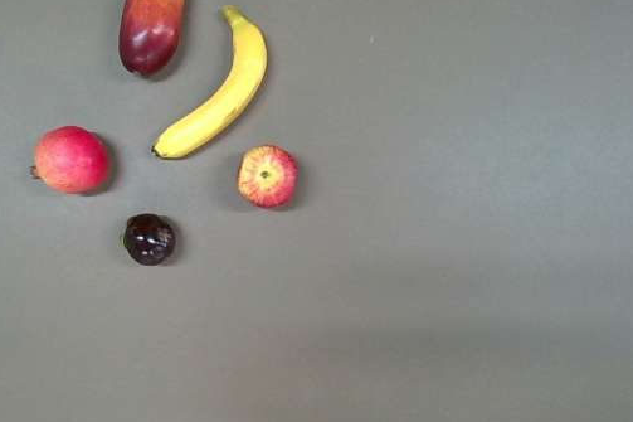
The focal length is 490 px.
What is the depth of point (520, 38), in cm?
56.8
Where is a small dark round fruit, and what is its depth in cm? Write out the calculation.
Position in the image: (149, 238)
Edge pixels: (129, 219), (167, 257)
Apparent span = sqrt((167 - 129)^2 + (257 - 219)^2) = 54 px
Real span ≈ 6.2 cm
Distance from the camera = focal length * real span / apparent span = 490 * 6.2 / 54 = 56.3 cm
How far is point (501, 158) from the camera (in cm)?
58.5
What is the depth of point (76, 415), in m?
0.634
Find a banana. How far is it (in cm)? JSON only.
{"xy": [199, 127], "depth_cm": 55.2}
